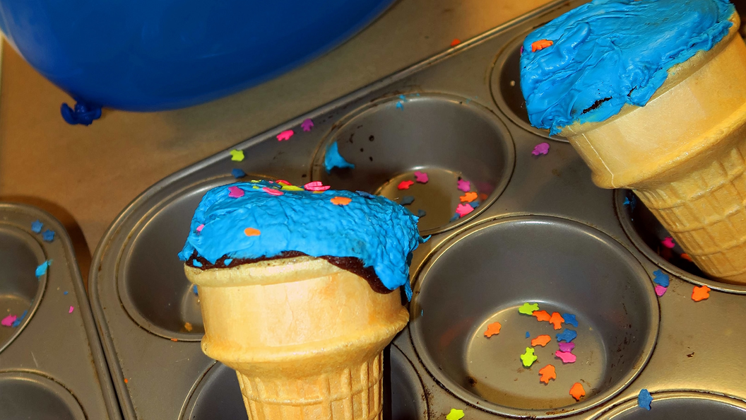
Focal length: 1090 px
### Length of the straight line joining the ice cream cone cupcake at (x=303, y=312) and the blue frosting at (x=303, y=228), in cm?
2.3 cm

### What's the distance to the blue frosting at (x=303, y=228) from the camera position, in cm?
29.0 cm

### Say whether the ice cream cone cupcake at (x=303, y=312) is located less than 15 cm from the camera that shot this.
No

